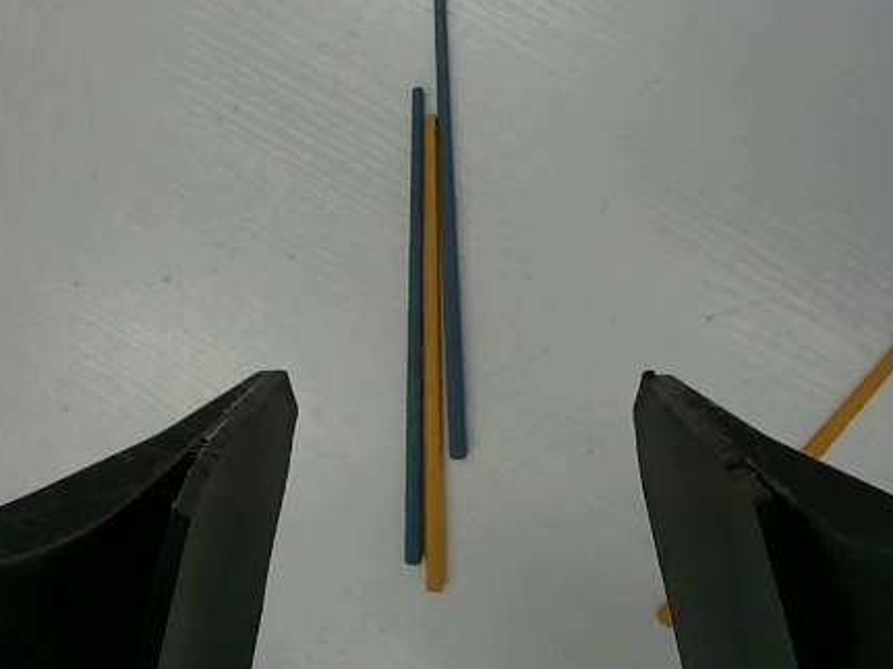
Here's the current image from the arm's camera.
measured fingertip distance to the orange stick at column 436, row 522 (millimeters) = 189
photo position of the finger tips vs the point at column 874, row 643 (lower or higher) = higher
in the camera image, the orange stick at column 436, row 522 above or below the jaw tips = below
